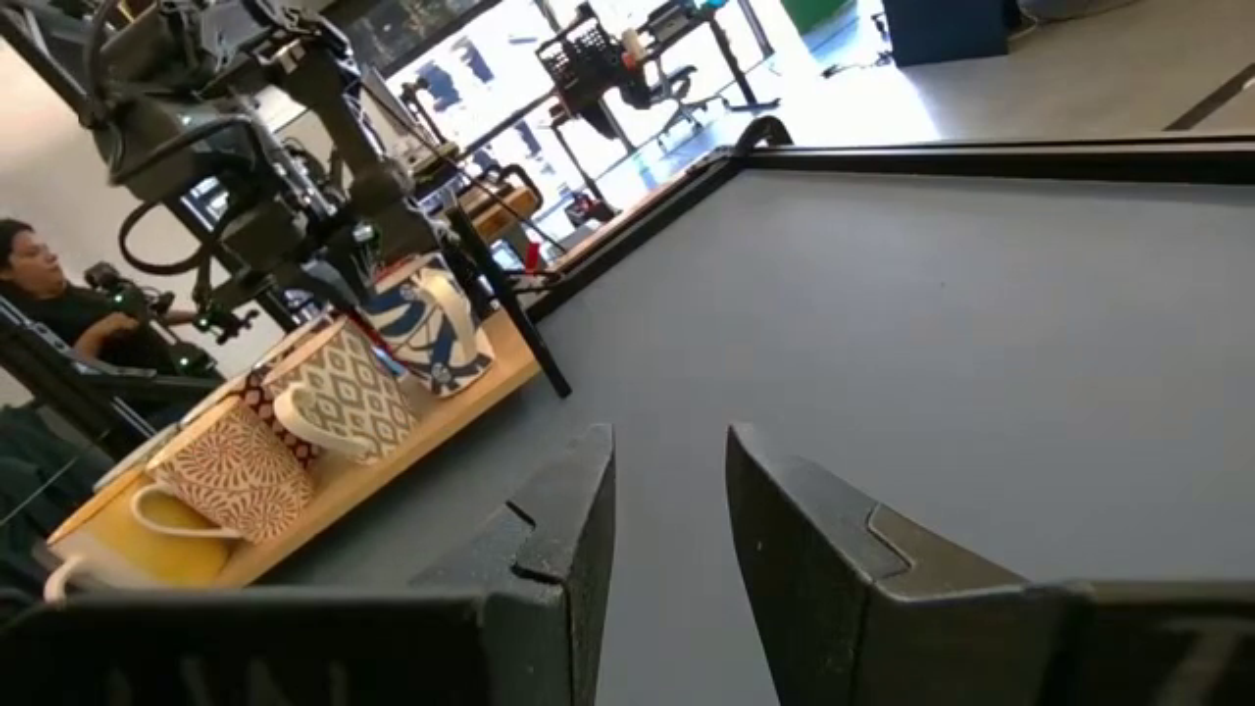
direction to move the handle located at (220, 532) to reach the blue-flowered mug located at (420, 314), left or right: right
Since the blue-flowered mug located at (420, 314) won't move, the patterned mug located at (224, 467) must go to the right in the image to meet it.
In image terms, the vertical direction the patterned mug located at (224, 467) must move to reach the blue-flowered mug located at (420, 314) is up.
